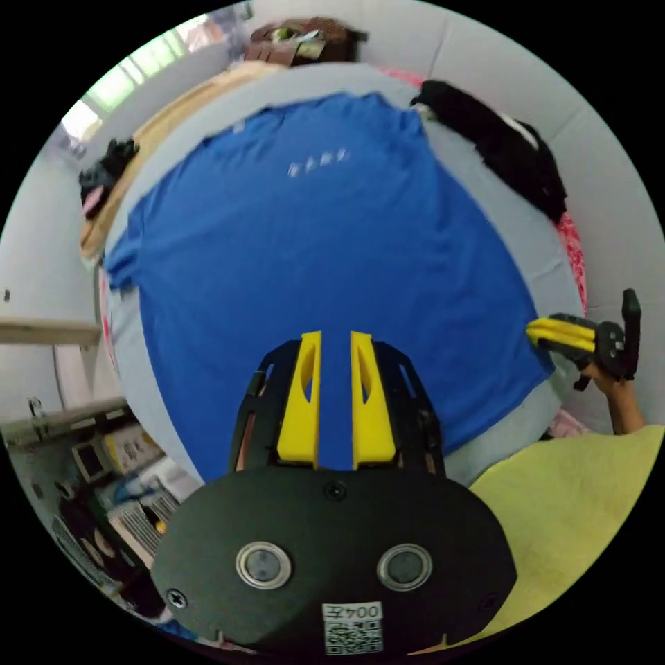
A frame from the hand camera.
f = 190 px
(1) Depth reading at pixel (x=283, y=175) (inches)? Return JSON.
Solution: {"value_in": 10.5}
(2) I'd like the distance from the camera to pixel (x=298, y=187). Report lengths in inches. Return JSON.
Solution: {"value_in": 10.2}
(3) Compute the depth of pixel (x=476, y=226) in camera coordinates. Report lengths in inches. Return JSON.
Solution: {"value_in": 9.0}
